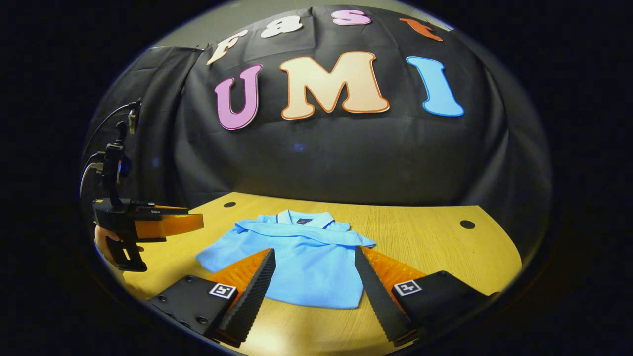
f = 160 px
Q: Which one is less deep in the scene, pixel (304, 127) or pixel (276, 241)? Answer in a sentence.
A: When pixel (304, 127) and pixel (276, 241) are compared by distance to the camera, the closer is pixel (276, 241).
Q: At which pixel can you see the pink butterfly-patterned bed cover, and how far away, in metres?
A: I can't find the pink butterfly-patterned bed cover in this picture.
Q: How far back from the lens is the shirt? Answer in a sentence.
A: Along the camera's viewing axis, the shirt is 0.281 meters out.
